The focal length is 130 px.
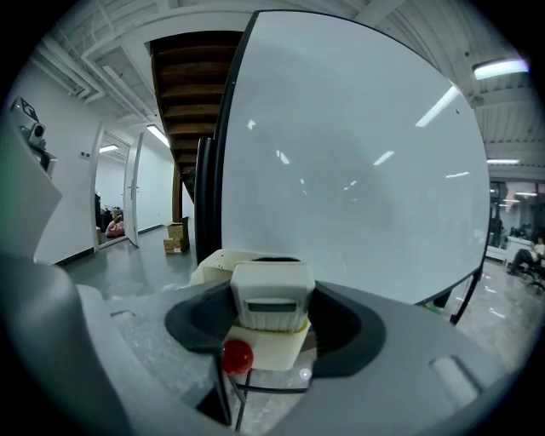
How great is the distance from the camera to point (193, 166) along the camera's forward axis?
205.5 cm

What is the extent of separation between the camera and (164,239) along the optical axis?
153.6cm

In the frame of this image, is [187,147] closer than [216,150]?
No

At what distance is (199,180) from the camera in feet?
0.539

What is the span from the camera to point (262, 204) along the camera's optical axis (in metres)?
0.174

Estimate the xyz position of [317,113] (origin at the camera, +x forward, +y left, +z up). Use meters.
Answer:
(0.157, -0.066, 0.156)

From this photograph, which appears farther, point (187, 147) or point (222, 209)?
point (187, 147)

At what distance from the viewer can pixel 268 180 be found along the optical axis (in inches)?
6.70

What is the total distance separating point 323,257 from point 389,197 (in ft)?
0.480

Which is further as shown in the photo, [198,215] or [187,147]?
[187,147]

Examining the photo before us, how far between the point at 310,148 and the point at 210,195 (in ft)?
0.513

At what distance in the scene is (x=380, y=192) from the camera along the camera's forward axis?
16.3 centimetres

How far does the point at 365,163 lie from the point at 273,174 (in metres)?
0.140

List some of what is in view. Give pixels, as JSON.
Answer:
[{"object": "eraser", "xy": [271, 297]}]

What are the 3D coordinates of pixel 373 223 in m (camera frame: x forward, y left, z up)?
(0.168, -0.154, -0.010)

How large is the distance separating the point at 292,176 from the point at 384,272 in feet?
0.748

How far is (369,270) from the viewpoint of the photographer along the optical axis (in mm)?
175

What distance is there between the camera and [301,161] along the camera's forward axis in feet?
0.543
